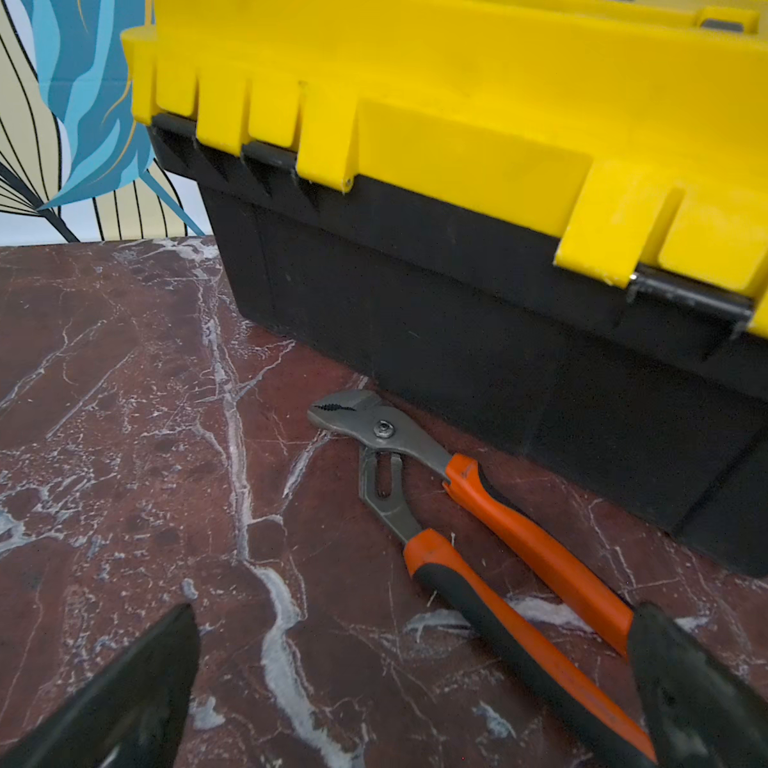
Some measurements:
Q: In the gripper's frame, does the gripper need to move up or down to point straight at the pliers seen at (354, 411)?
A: down
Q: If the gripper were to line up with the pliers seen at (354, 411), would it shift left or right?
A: left
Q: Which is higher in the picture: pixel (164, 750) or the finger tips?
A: the finger tips
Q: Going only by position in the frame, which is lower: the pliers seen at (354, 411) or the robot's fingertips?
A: the robot's fingertips
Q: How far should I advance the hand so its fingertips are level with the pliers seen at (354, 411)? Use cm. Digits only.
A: 14.6
